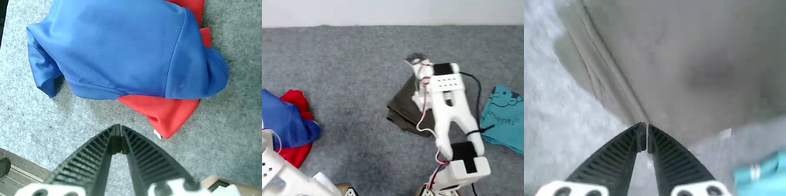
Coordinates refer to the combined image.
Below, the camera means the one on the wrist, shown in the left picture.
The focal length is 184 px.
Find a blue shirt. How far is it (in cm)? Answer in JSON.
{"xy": [131, 45], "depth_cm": 20.1}
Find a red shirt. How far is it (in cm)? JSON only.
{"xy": [172, 114], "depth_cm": 24.1}
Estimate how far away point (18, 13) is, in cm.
36.3
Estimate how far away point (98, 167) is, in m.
0.090
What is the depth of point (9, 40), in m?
0.371
